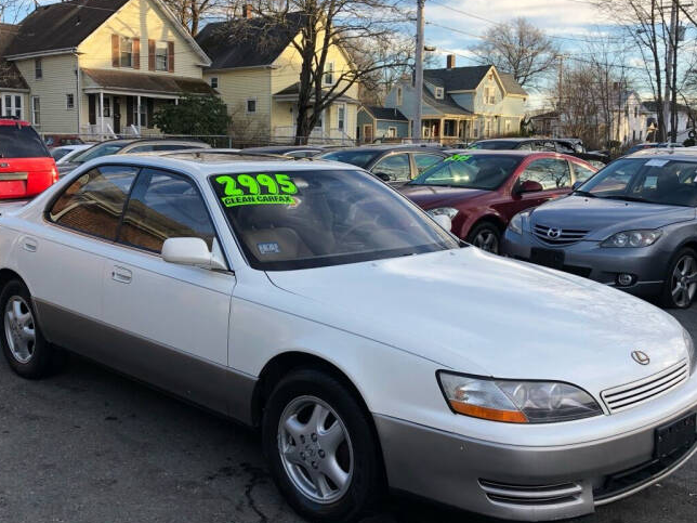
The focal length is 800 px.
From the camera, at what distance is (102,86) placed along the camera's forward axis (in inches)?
1515

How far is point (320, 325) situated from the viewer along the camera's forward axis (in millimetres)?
3400

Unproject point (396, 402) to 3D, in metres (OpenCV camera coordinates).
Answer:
(0.19, 0.55, 3.10)

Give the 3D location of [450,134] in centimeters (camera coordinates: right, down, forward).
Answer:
(901, -1117, 7123)

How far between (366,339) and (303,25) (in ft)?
123

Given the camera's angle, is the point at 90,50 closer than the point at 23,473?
No

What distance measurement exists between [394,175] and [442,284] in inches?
356

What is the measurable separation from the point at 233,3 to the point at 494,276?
42.8 m

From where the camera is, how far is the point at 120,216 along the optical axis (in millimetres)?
4673

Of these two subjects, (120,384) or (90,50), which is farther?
(90,50)

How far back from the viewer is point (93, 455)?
13.8 feet

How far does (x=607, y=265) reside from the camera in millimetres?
7719

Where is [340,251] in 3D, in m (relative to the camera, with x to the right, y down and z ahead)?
(-0.04, -0.05, 4.16)

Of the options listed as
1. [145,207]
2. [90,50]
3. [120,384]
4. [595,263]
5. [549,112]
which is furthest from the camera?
[549,112]

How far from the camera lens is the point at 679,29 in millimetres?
26094

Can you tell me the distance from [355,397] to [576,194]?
6.83 m

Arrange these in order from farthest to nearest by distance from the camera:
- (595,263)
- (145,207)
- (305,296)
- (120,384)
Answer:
(595,263)
(120,384)
(145,207)
(305,296)

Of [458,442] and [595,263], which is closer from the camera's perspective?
[458,442]

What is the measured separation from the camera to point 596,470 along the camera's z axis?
301 cm

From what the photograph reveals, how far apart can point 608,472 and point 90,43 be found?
40.6 m

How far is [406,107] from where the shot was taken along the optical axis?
6921 cm

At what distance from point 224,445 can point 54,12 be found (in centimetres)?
4470

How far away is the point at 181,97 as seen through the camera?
135 feet
